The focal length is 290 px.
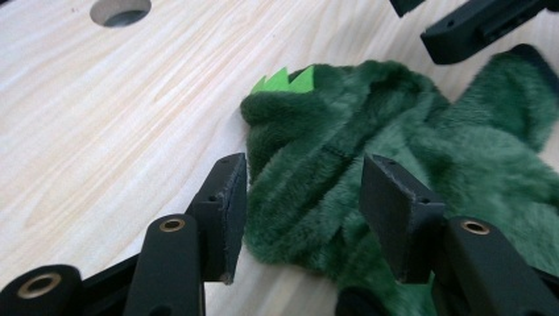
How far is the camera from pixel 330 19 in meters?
0.242

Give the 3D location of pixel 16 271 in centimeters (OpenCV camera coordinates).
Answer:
(-13.1, 5.7, 14.1)

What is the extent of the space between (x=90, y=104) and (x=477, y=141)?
0.229 metres

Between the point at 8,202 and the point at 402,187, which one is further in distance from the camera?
the point at 8,202

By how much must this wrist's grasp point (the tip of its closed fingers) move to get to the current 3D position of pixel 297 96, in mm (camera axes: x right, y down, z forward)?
(-1, -39, 32)

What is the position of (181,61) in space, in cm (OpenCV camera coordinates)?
(-7.4, -7.3, 21.4)

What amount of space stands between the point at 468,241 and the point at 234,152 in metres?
0.137

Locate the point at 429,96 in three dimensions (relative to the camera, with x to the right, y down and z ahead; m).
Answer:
(0.088, -0.036, 0.167)

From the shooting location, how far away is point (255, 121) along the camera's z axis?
0.163 m

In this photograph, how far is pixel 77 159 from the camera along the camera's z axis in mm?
172

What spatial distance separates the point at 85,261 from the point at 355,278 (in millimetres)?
133

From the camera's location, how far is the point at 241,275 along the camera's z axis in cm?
14.4

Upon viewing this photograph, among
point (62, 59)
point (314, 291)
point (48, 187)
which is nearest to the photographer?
point (314, 291)

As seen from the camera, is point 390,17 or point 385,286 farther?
point 390,17

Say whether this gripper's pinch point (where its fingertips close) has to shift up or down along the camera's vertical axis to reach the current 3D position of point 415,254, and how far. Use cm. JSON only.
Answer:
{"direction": "down", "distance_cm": 1.7}

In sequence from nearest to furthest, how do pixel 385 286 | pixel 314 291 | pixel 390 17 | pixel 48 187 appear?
pixel 385 286, pixel 314 291, pixel 48 187, pixel 390 17

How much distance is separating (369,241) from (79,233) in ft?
0.484

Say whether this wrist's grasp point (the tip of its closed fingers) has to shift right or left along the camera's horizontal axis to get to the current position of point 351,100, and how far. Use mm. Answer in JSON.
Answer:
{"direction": "right", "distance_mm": 25}

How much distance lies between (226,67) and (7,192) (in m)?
0.152

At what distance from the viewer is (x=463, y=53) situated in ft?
0.420

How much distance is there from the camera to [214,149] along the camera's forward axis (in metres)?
0.178

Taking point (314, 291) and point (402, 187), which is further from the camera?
point (314, 291)

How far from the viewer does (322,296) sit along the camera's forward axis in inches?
5.52

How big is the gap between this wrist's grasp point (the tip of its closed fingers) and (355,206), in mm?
33

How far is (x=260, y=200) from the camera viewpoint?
5.46 inches

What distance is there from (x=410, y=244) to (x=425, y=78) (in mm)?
143

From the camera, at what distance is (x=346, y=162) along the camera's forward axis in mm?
144
